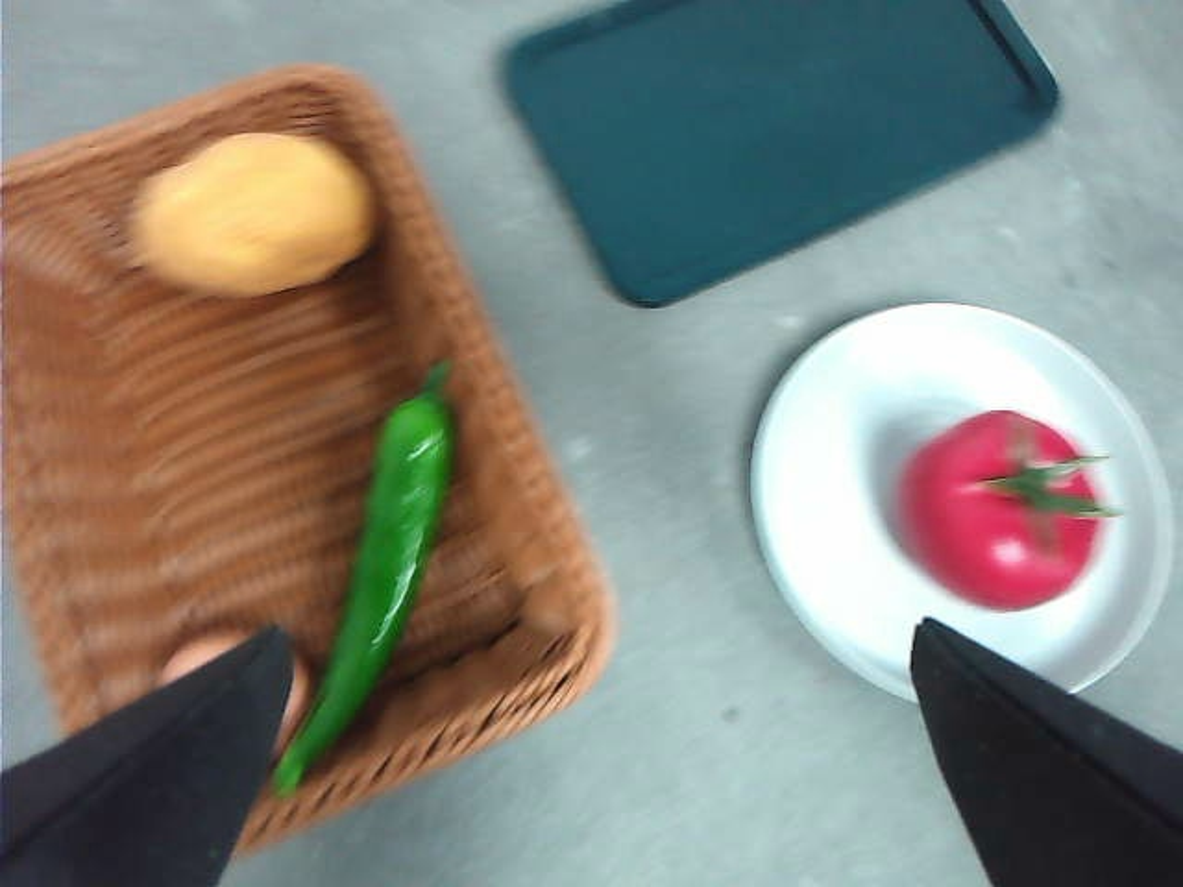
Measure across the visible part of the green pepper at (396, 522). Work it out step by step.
True size: about 15.9 cm
Opposite edges: (324, 751), (445, 367)
Size in the image = sqrt((445 - 324)^2 + (751 - 367)^2) = 403 px
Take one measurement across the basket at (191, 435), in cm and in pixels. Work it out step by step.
True size: about 29.5 cm
Opposite edges: (101, 130), (392, 785)
Size in the image = sqrt((392 - 101)^2 + (785 - 130)^2) = 717 px
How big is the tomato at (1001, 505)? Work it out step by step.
True size: about 8.0 cm
Opposite edges: (956, 593), (1044, 423)
Size in the image = sqrt((1044 - 956)^2 + (593 - 423)^2) = 191 px
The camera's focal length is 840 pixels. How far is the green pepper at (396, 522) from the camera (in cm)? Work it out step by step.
Depth = focal length * true size / size in the image = 840 * 15.9 / 403 = 33.1 cm
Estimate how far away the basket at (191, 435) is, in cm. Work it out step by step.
Depth = focal length * true size / size in the image = 840 * 29.5 / 717 = 34.6 cm
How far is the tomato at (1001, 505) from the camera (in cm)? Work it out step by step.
Depth = focal length * true size / size in the image = 840 * 8.0 / 191 = 35.2 cm
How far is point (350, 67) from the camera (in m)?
0.442
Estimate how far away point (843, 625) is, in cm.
37.7
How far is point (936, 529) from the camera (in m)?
0.349
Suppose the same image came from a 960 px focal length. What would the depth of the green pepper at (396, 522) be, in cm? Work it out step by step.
Depth = focal length * true size / size in the image = 960 * 15.9 / 403 = 37.9 cm
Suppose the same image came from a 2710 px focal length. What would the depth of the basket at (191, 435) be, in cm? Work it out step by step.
Depth = focal length * true size / size in the image = 2710 * 29.5 / 717 = 111.5 cm
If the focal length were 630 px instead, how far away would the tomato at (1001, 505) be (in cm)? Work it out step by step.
Depth = focal length * true size / size in the image = 630 * 8.0 / 191 = 26.4 cm
